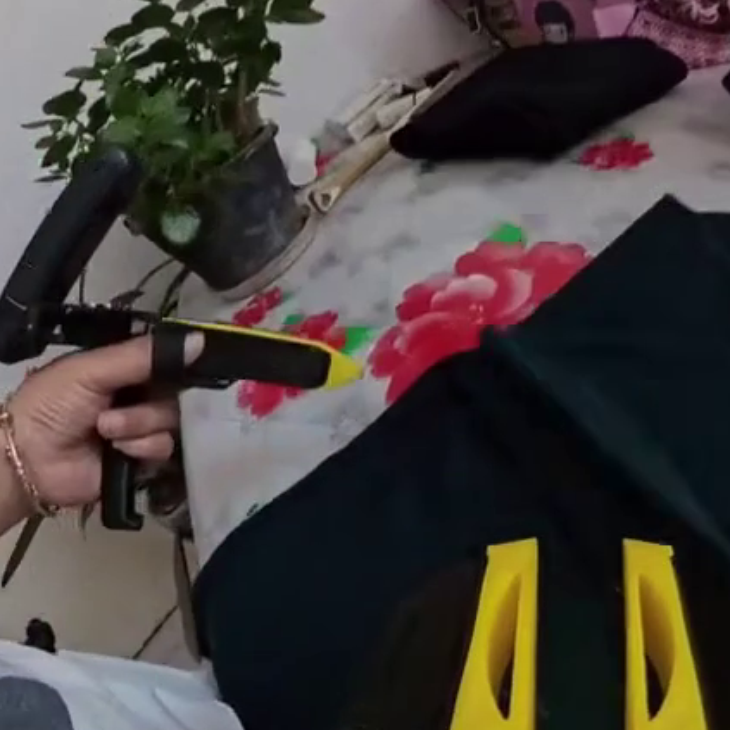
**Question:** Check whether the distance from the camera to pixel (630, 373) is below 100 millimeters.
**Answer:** no

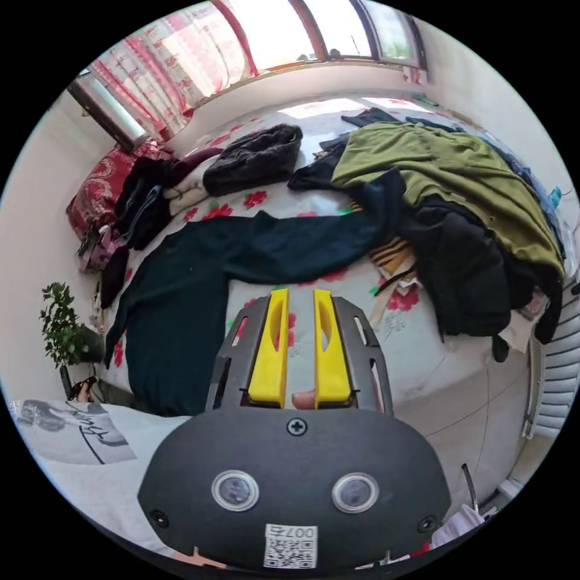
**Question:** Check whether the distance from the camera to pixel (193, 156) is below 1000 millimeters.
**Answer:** yes

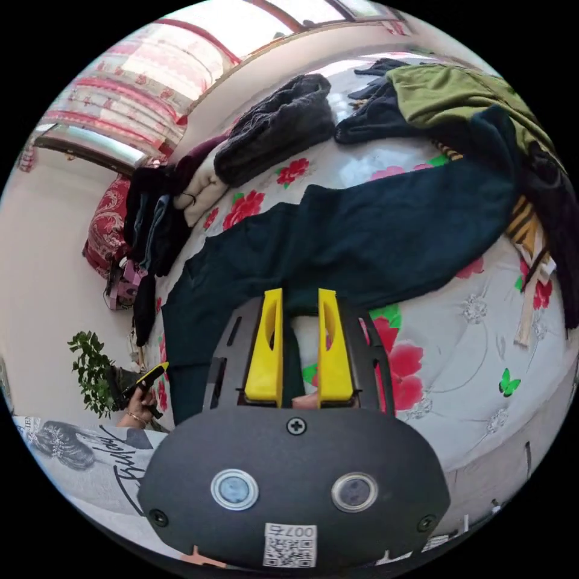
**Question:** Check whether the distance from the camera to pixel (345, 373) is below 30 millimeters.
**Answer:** no

